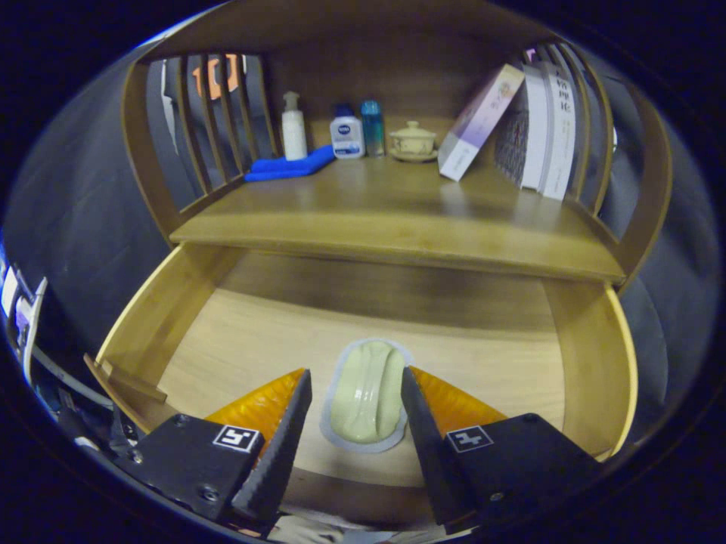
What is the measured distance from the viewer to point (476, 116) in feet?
0.718

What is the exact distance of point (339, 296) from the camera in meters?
0.304

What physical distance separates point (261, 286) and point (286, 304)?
0.199 ft

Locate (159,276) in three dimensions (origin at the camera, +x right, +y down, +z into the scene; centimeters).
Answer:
(-25.3, 0.5, 22.3)

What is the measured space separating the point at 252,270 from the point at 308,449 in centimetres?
30.2

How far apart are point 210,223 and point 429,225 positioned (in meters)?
0.258

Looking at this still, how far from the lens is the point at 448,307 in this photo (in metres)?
0.273

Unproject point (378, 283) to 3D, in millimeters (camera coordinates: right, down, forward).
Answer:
(20, 17, 316)

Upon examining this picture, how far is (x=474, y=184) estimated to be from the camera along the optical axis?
28.6cm

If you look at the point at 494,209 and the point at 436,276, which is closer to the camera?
the point at 494,209

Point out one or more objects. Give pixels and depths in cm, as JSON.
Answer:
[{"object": "blue-and-white bottle", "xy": [347, 134], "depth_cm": 38.7}, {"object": "countertop", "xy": [401, 212], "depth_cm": 22.6}, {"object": "white pump bottle", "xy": [293, 128], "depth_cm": 38.4}, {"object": "wooden drawer", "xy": [159, 317], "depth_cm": 22.1}, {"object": "folded blue cloth", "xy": [287, 166], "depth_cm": 36.1}, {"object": "lidded cup", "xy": [413, 141], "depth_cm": 34.1}]

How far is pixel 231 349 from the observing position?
24.8 cm

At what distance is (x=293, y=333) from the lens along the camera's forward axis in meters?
0.264

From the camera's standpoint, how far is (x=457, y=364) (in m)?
0.215

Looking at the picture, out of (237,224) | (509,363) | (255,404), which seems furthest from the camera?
(237,224)

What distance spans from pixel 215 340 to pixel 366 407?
0.687ft

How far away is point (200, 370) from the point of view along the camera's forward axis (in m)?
0.223

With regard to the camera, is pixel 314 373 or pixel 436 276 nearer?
pixel 314 373
